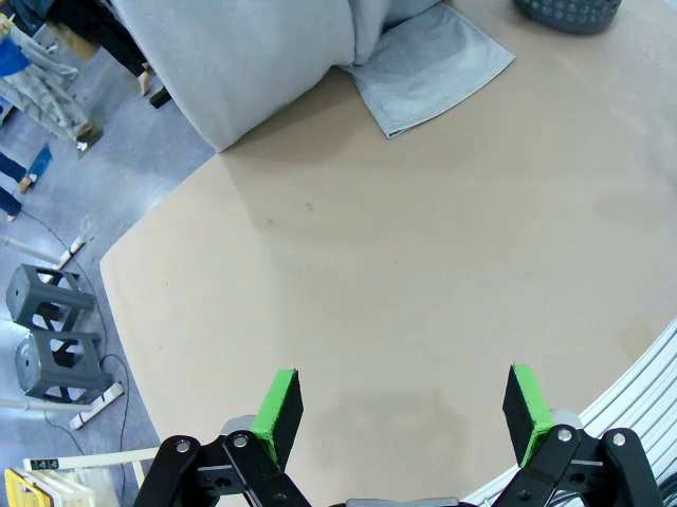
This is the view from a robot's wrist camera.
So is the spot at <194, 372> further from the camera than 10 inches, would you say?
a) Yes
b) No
a)
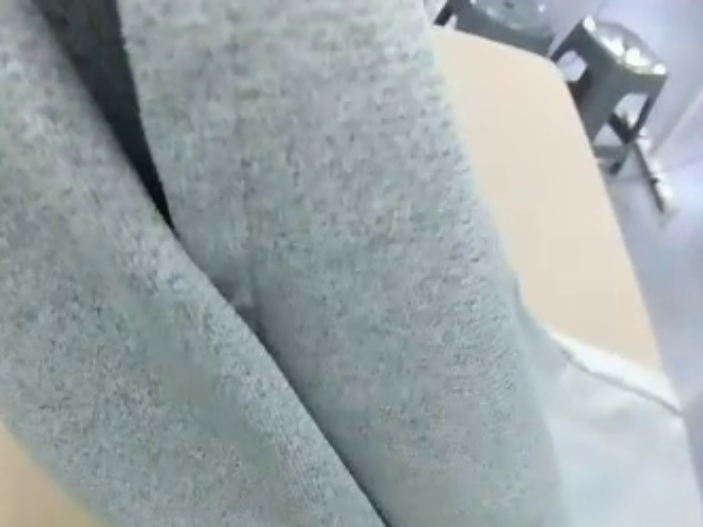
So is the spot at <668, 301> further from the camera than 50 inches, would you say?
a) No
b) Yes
b)
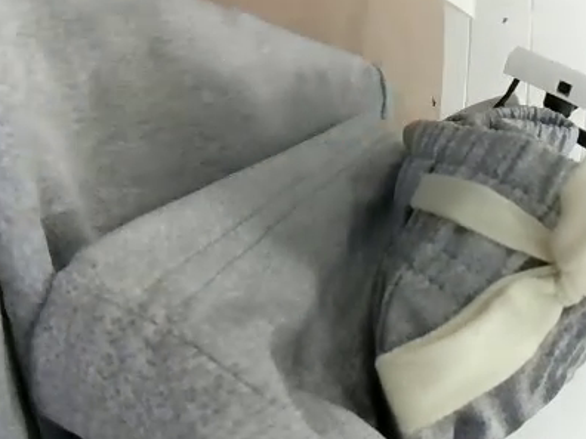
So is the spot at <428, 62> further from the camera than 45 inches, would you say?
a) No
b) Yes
a)
